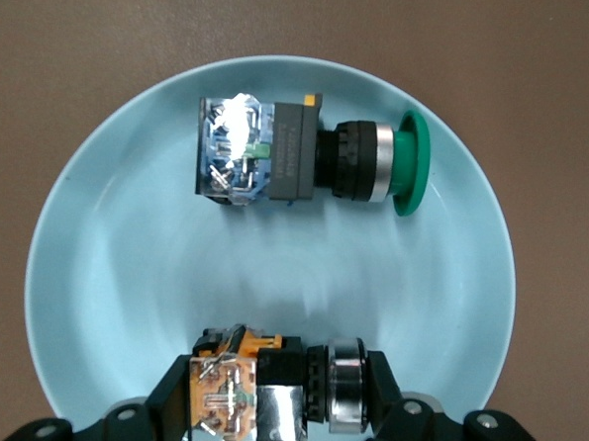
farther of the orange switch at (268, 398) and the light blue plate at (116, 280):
The light blue plate
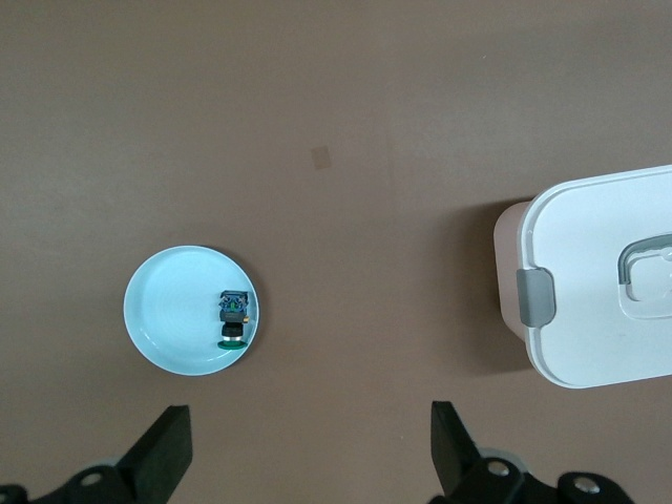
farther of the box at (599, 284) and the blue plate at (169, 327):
The blue plate
